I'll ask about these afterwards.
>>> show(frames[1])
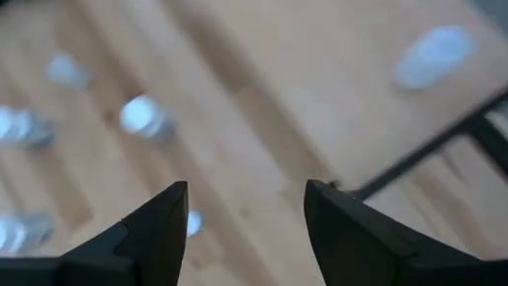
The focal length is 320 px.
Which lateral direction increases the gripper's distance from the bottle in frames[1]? Right.
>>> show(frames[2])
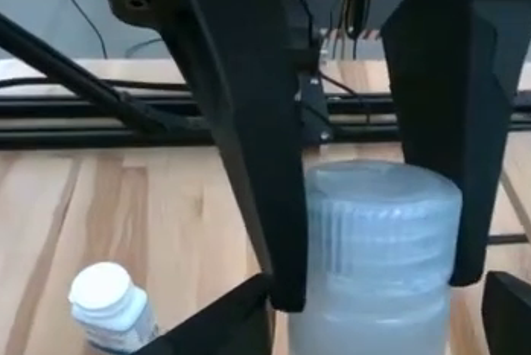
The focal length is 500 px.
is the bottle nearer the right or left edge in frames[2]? Right.
